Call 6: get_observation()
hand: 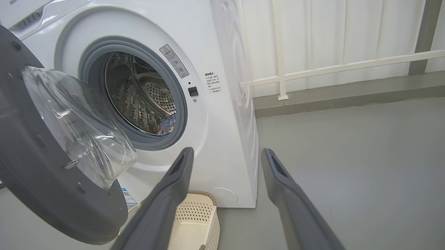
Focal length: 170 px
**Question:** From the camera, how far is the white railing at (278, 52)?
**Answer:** 104.9 cm

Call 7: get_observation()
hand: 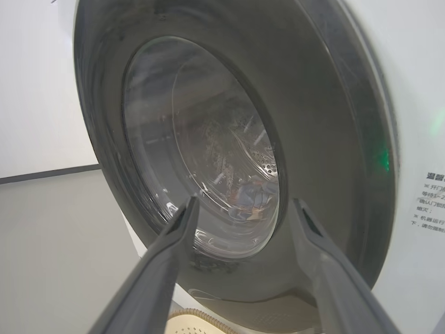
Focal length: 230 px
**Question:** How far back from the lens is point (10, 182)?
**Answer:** 154.3 cm

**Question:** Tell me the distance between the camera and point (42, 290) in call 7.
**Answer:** 69.6 cm

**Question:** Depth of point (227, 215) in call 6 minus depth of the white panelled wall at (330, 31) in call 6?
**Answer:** -39.4 cm

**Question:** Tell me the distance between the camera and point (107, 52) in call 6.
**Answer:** 40.3 cm

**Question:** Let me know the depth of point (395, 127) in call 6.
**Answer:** 77.5 cm

